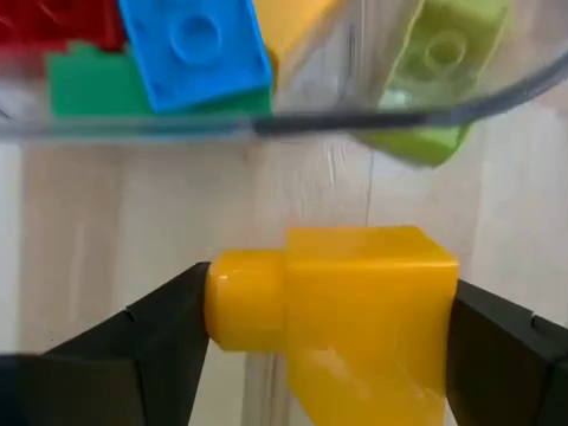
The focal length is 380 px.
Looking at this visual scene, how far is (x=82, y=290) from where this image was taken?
0.148 metres

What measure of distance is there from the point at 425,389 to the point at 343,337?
0.024m

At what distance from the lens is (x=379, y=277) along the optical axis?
0.083 m

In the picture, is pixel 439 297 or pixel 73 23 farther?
pixel 73 23

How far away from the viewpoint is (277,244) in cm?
15.0

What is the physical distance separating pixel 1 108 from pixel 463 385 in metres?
0.174

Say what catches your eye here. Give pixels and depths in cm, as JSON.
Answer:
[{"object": "yellow brick", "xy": [357, 308], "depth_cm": 8.5}, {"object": "red brick", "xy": [8, 25], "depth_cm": 11.5}]

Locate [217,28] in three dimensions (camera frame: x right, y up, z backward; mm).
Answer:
(-17, 46, -96)

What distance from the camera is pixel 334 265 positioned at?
0.083 meters

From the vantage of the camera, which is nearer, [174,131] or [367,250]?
[367,250]

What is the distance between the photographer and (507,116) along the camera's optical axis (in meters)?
0.151

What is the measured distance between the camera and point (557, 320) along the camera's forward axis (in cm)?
15.7

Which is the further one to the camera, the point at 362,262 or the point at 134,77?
the point at 134,77

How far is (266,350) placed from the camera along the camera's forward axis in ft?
0.308

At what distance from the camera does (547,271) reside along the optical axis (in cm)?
15.6

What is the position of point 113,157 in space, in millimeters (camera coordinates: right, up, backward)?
(-65, 21, -145)

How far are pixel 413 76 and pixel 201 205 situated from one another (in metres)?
0.088

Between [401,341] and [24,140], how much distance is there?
148 millimetres
